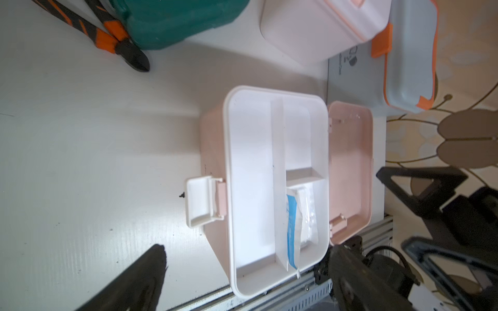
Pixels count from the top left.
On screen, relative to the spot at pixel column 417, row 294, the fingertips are higher.
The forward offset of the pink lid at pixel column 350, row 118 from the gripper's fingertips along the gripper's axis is 10 inches.
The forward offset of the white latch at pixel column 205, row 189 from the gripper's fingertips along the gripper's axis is 3 inches.
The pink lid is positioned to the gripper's right.
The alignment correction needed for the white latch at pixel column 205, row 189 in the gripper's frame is 2 inches to the left and 1 inch down.
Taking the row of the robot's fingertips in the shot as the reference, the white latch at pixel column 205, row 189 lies above it.
